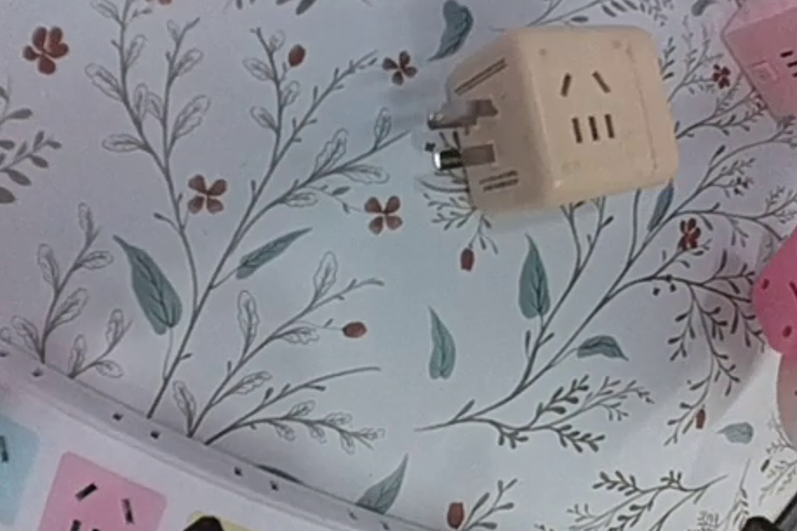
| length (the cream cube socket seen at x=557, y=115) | 7.6 centimeters |
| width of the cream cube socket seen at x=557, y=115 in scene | 5.4 centimeters |
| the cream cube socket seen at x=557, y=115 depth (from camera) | 17.4 centimeters |
